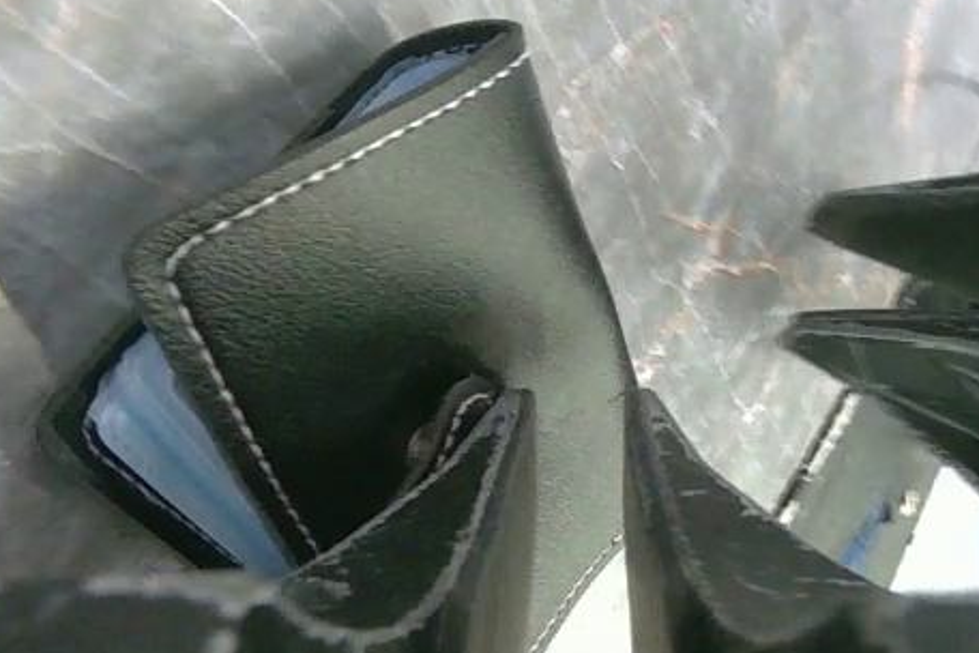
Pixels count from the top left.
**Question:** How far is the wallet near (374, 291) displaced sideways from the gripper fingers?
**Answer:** For the wallet near (374, 291): 2.5cm to the left.

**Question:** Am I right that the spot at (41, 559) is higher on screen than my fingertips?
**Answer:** No.

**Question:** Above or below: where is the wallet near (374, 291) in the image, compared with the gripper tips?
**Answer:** In the image, the wallet near (374, 291) is above the gripper tips.

